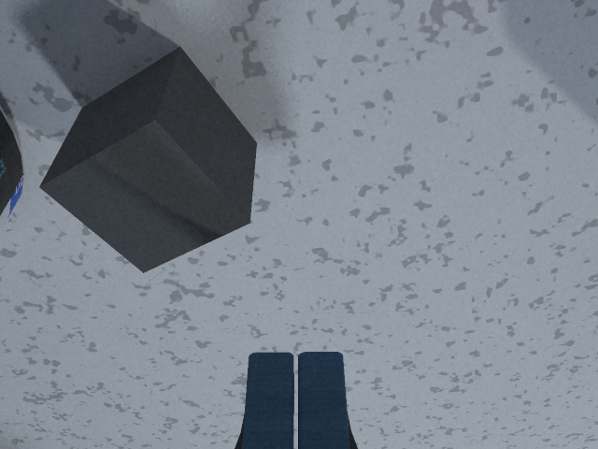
Work out how far the block located at (x=157, y=165) is from the camera's viewpoint. [inches]
4.2 in
Judging from the image, how far is point (x=367, y=24) from the block located at (x=157, y=165)? [inches]
2.1 in
Say the depth of point (x=174, y=69). [inches]
4.5 in
between point (x=236, y=7) and point (x=197, y=336) which is further from camera
point (x=197, y=336)
